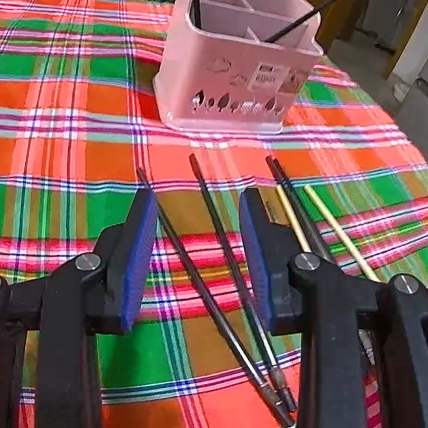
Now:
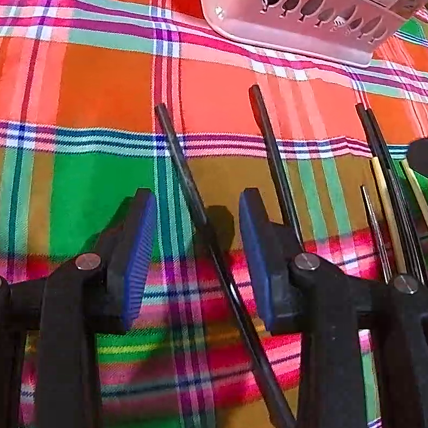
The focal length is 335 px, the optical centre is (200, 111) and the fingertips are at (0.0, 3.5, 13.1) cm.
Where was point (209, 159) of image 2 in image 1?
[169, 193]
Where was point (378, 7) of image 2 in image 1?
[269, 92]
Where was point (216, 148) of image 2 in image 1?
[173, 186]
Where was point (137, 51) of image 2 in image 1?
[123, 142]
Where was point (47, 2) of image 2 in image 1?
[70, 118]
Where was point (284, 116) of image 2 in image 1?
[211, 169]
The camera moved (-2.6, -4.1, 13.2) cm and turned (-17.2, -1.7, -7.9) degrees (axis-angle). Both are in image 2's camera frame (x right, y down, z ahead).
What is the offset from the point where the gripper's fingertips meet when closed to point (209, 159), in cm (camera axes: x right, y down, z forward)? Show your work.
Match in image 1: (169, 193)
Lens distortion: small
Corrected for the turn = (169, 193) rotated by (17.2, 1.7, 7.9) degrees = (176, 87)
Shift in y = 87 - 159 = -72 px
Pixels from centre = 87 - 111 = -24 px
Depth = (focal length · move down - pixels from centre · move ahead) / shift = (335 · (-4.1) - (-24) · 13.2) / (-72) = (-1373.5 - (-316.8)) / (-72) = -1056.7 / (-72) = 14.7 cm
Right of the camera = (x - centre x) · depth / focal length = (209 - 200) · 14.7 / 335 = 0.4 cm
Down from the camera = (y - centre y) · depth / focal length = (159 - 111) · 14.7 / 335 = 2.1 cm
Offset = (right, down, depth) - fingertips = (0.4, 2.1, 14.7) - (0.0, 3.5, 13.1) = (0.4, -1.4, 1.6) cm
Between the fingers? no
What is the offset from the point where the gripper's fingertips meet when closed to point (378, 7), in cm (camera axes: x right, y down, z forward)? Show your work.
Match in image 1: (269, 92)
Lens distortion: too large to triangulate
Depth by eye ≈ 19.1 cm
Right of the camera ≈ 11.8 cm
Down from the camera ≈ -6.9 cm
Offset = (right, down, depth) - fingertips = (11.8, -6.9, 19.1) - (0.0, 3.5, 13.1) = (11.8, -10.4, 6.0) cm
Between the fingers? no
